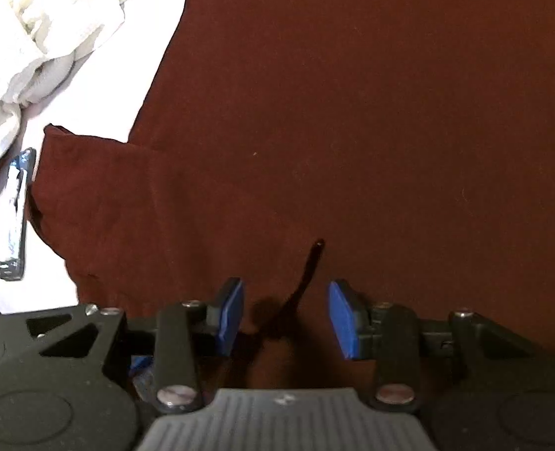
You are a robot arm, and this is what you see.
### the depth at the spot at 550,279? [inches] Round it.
5in

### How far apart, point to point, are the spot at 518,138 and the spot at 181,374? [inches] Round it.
7in

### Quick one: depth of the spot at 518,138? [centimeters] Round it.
15cm

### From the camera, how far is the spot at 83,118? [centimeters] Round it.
33cm

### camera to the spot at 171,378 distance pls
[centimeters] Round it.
6cm

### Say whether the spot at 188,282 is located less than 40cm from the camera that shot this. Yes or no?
Yes

